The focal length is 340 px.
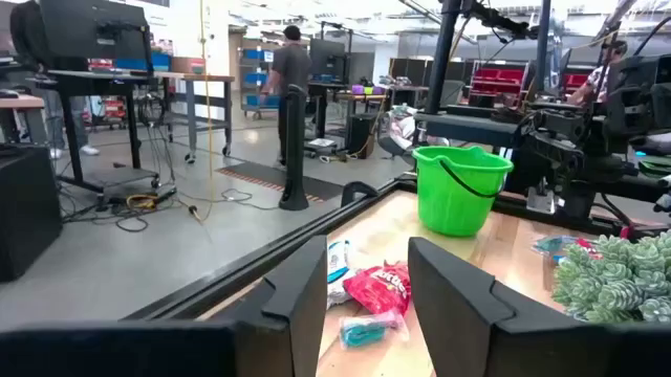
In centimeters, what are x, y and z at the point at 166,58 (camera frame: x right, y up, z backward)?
(-186.8, 145.2, -365.2)

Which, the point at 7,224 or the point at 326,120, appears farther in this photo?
the point at 326,120

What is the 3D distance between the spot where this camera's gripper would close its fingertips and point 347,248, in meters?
0.384

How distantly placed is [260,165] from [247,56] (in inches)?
105.66

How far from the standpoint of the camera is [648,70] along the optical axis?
502mm

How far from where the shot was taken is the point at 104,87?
264.9 cm

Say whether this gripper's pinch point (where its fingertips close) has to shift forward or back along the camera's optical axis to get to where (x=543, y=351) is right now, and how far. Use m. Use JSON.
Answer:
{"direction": "back", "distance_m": 0.062}

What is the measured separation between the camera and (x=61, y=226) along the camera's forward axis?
87.20 inches

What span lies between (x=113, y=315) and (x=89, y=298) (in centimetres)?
21.5

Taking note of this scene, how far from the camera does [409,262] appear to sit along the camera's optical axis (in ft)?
0.341

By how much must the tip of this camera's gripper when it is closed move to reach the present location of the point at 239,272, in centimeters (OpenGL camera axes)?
(-13.1, -8.0, -30.4)

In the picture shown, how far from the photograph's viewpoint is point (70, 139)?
269.6 cm

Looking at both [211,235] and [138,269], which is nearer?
[138,269]

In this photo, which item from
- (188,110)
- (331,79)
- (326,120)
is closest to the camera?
(188,110)

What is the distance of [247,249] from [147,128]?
235.5 cm

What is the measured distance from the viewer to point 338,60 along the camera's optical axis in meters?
4.612

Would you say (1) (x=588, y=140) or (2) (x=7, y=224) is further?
(2) (x=7, y=224)

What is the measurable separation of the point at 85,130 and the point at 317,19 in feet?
12.454

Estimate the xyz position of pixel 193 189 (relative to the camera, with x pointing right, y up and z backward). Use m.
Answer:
(-1.372, 0.028, -3.202)

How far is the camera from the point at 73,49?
2441 millimetres

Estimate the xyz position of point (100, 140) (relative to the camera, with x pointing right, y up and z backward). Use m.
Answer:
(-2.783, 0.597, -3.927)

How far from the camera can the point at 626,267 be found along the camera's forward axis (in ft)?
0.891

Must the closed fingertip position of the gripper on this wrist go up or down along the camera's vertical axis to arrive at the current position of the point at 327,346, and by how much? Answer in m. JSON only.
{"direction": "down", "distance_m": 0.130}

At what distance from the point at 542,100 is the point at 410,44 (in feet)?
16.533

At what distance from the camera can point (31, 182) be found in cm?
187.2

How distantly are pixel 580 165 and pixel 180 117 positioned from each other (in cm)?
471.9

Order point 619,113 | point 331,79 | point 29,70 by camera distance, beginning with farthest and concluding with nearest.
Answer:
1. point 331,79
2. point 29,70
3. point 619,113
